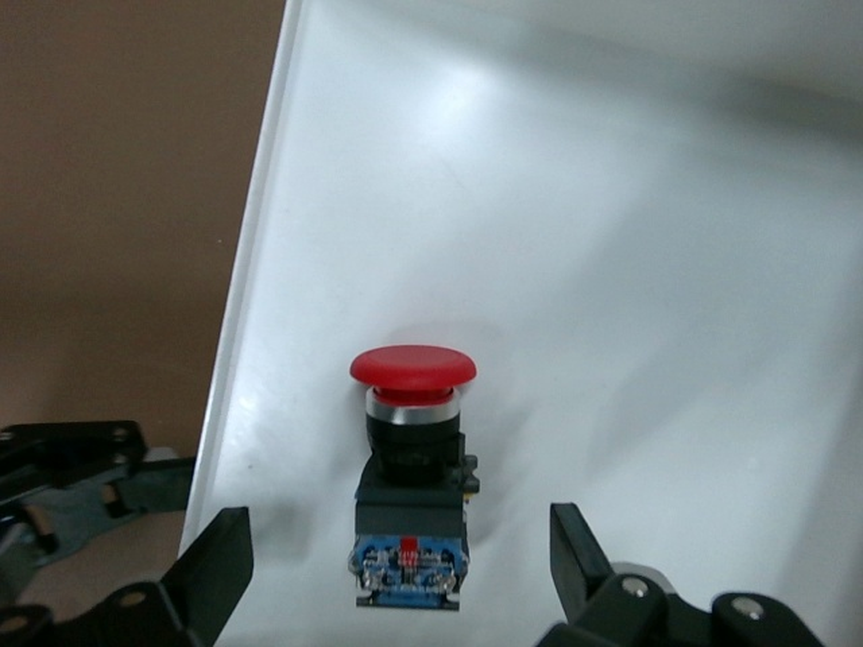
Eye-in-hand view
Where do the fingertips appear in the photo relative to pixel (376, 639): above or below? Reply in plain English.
The fingertips appear above pixel (376, 639) in the photo.
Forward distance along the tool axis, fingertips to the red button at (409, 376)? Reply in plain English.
The red button at (409, 376) lies ahead of the gripper tips, along the gripper axis, by 1.6 in.
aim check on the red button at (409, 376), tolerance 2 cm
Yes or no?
no
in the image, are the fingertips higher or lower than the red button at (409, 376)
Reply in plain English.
The fingertips are lower in the image.
